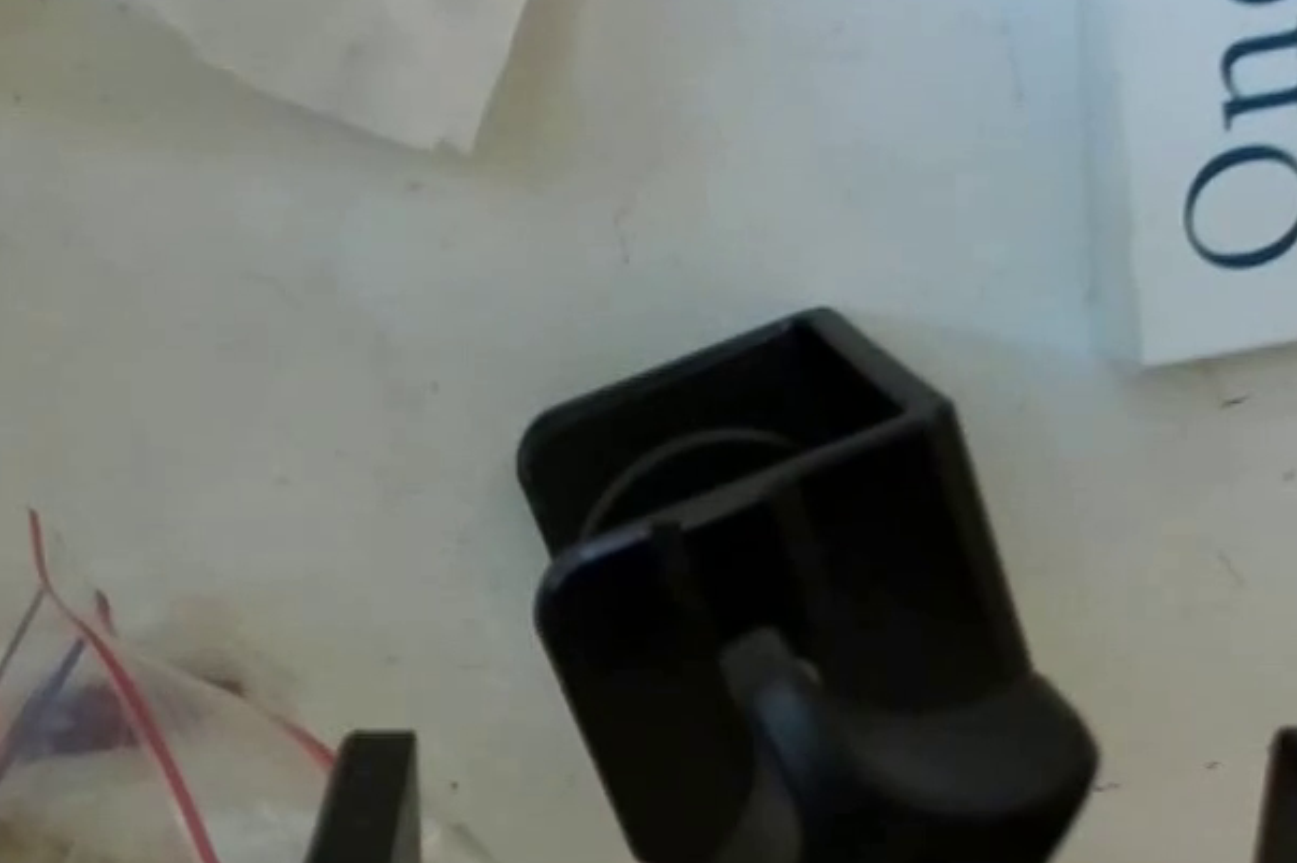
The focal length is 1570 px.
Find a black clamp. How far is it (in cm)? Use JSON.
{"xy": [844, 754], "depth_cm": 13.5}
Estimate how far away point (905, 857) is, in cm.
13.6
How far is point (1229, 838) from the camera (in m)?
0.280
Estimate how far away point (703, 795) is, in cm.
18.8
